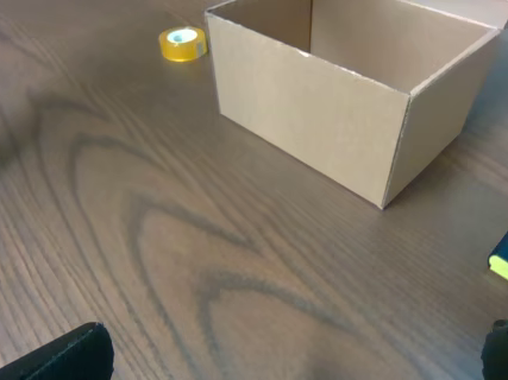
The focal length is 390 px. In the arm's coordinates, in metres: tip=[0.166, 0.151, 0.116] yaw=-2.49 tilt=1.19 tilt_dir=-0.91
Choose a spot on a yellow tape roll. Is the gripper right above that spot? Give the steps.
Yellow tape roll: at (181, 40)
Where the gripper would land: below the picture
Error right in the picture ~ -0.136 m
Error up in the picture ~ 0.413 m
Picture right, in the arm's axes = (cos(yaw), sin(yaw)) = (cos(-2.49), sin(-2.49)) = (-0.795, -0.606)
Picture up, in the arm's axes = (-sin(yaw), cos(yaw)) = (0.606, -0.795)
Move = error right * picture right + error up * picture up = -0.136 * (-0.795, -0.606) + 0.413 * (0.606, -0.795) = (0.358, -0.246) m
Goal = tip + move = (0.166, 0.151) + (0.358, -0.246) = (0.524, -0.095) m
Distance to move = sqrt(0.358**2 + (-0.246)**2) = 0.434 m
Lined up (within 0.02 m)? 0.434 >= 0.02, so no
